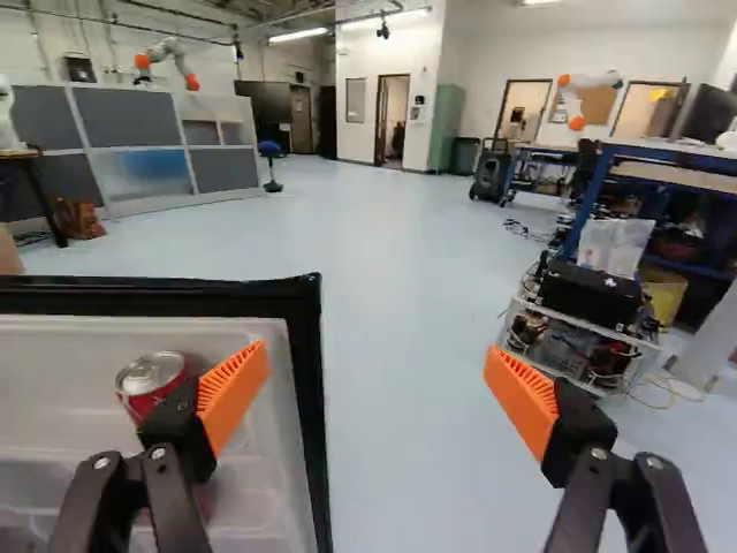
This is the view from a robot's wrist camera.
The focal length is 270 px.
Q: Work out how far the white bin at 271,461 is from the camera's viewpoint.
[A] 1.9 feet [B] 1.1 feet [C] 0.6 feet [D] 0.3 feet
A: B
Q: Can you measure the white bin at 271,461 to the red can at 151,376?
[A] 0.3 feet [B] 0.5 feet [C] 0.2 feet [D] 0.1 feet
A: B
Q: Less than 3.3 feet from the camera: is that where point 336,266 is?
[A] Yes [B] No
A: B
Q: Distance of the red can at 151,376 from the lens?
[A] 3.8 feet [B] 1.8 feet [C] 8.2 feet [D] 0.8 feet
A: D
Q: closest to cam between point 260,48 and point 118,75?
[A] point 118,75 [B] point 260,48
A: A
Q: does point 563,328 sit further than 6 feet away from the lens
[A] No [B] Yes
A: A
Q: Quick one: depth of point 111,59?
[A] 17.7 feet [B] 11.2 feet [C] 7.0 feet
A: A
